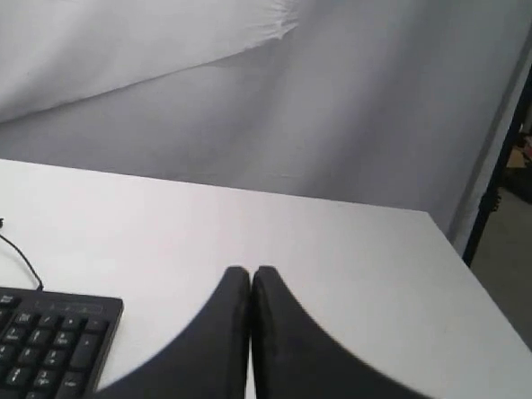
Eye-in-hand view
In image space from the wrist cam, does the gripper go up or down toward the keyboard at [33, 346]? Down
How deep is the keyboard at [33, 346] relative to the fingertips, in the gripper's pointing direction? 18.3 cm
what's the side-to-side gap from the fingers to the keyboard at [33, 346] 16.1 cm to the left
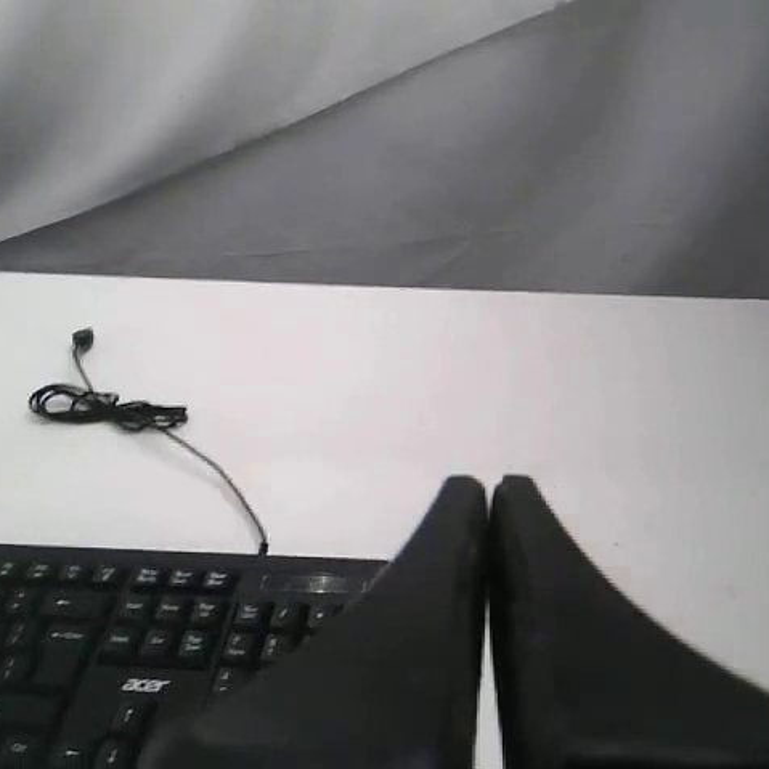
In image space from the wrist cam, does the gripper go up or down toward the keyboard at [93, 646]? Down
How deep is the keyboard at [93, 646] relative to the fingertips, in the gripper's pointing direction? 22.8 cm
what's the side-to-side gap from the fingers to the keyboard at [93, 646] 19.2 cm to the left
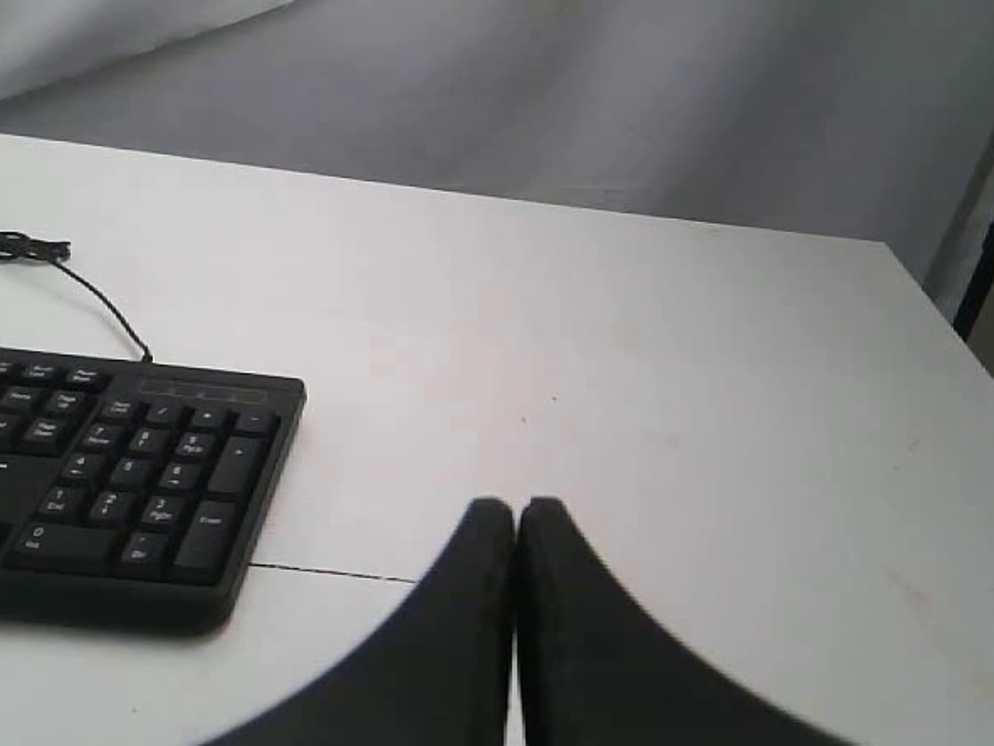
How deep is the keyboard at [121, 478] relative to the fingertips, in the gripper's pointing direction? 19.3 cm
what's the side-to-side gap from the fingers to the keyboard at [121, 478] 14.9 cm to the left
